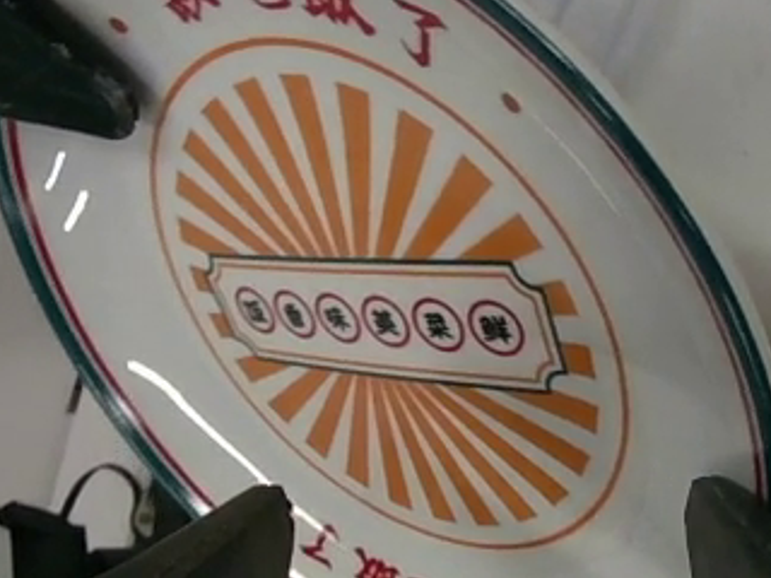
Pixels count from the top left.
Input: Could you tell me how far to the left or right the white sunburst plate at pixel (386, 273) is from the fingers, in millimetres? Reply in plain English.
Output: The lateral offset of the white sunburst plate at pixel (386, 273) from the gripper fingertips is 18 mm left.
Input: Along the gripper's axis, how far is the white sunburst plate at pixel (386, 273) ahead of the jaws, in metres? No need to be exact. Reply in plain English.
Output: Depth-wise, along the approach, the white sunburst plate at pixel (386, 273) lies in front of the fingers by 0.04 m.
